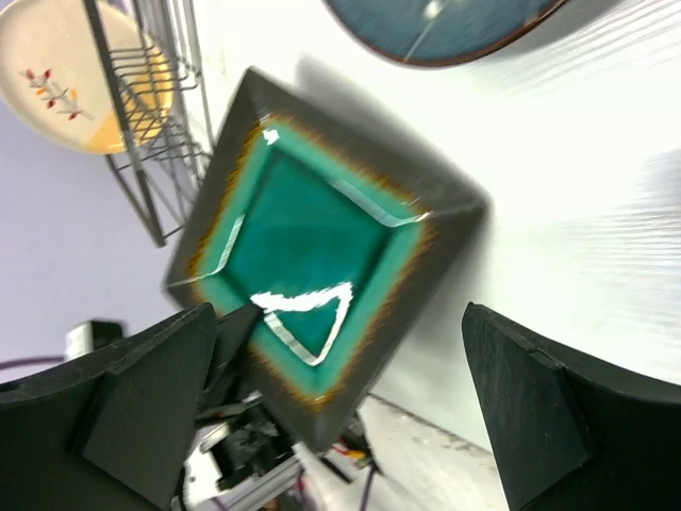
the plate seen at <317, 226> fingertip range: 14.7cm
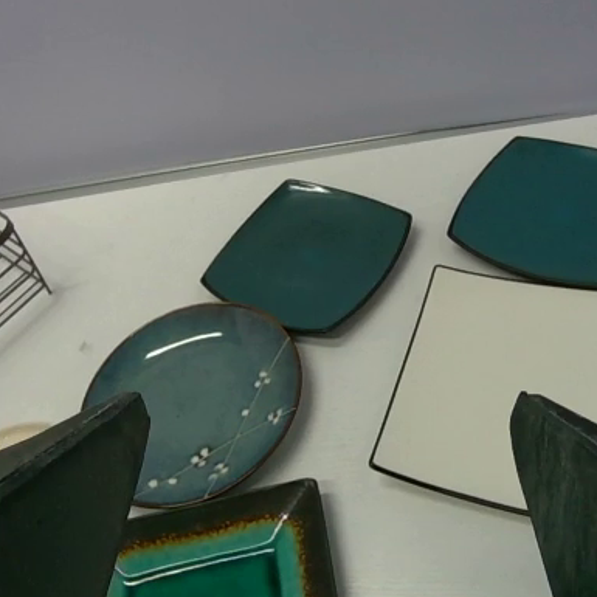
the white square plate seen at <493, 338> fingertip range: 41.8cm
